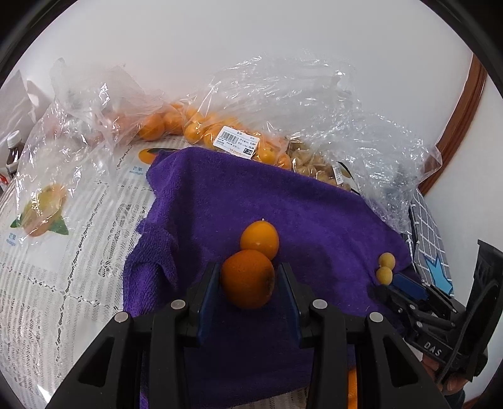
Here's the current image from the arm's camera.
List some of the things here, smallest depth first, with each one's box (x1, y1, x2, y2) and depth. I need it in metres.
1. orange fruit: [220, 249, 275, 309], 0.110 m
2. orange fruit: [240, 220, 279, 260], 0.150 m
3. small round brown fruit: [378, 252, 396, 270], 0.211 m
4. orange fruit: [138, 113, 165, 141], 0.219 m
5. purple towel: [124, 148, 411, 408], 0.220 m
6. orange fruit: [163, 109, 184, 135], 0.248 m
7. orange fruit: [185, 106, 203, 122], 0.250 m
8. orange fruit: [183, 121, 204, 144], 0.251 m
9. orange fruit: [202, 124, 223, 150], 0.253 m
10. orange fruit: [170, 101, 185, 112], 0.255 m
11. orange fruit: [254, 143, 277, 165], 0.257 m
12. orange fruit: [221, 117, 244, 132], 0.262 m
13. orange fruit: [277, 153, 292, 171], 0.278 m
14. clear plastic bag: [173, 54, 441, 232], 0.285 m

